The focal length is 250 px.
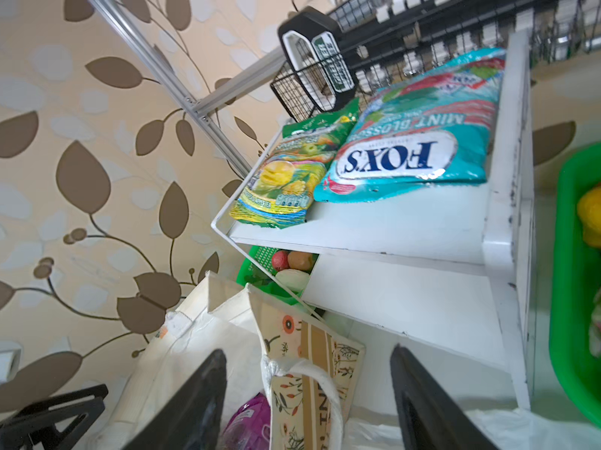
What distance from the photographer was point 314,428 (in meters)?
0.327

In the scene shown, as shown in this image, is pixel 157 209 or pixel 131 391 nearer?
pixel 131 391

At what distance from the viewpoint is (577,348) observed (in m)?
0.277

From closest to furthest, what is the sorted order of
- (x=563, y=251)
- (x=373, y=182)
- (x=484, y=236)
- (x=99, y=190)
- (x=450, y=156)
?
(x=484, y=236)
(x=450, y=156)
(x=373, y=182)
(x=563, y=251)
(x=99, y=190)

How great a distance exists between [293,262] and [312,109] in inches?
14.94

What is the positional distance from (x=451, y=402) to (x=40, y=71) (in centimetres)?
84.1

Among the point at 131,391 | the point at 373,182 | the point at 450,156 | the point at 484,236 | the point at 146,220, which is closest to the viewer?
the point at 484,236

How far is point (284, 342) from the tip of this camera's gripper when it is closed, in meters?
0.269

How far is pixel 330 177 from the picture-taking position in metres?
0.231

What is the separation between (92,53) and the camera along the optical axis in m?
0.611

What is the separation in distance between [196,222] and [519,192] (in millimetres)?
797

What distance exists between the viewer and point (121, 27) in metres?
0.635

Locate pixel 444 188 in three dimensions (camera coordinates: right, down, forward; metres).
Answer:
(0.104, -0.025, 0.178)

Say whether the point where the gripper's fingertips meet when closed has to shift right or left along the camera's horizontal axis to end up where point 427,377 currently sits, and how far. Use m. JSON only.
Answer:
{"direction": "right", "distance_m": 0.033}

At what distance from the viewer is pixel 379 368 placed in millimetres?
447

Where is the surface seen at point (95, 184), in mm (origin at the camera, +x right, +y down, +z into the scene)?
(-488, -91, 619)

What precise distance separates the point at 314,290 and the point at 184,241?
1.675ft

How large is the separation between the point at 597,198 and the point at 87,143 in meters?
0.950

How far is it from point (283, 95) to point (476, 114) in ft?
0.923

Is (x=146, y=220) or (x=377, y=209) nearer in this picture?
(x=377, y=209)

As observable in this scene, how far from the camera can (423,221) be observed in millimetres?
172

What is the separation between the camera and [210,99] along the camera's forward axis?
0.678 meters

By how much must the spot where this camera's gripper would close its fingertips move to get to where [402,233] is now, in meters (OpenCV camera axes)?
(0.070, -0.042, 0.081)

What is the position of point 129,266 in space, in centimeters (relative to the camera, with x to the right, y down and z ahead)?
(-44.0, 10.0, 67.1)

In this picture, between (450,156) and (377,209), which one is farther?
(377,209)

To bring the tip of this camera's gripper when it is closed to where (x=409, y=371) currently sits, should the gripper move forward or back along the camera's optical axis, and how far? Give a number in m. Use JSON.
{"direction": "back", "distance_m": 0.020}

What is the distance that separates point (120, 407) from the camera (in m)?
0.373
